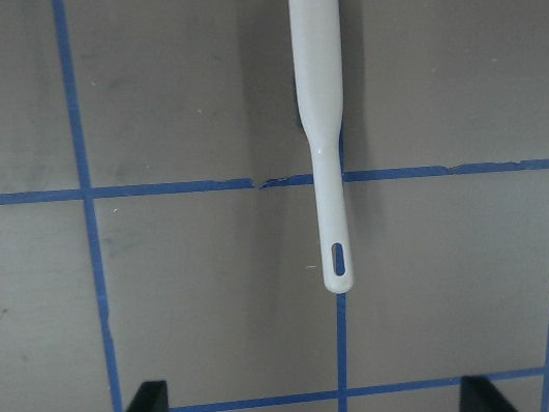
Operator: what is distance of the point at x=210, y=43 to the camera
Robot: 43.1 cm
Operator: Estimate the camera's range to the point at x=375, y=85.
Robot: 45.2 cm
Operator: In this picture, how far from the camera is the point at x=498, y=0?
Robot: 44.5 cm
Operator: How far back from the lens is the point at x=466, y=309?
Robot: 51.4 cm
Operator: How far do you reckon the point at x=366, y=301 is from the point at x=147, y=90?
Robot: 30.2 cm
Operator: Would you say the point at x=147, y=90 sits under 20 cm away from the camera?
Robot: no
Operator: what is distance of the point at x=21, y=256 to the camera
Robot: 45.7 cm
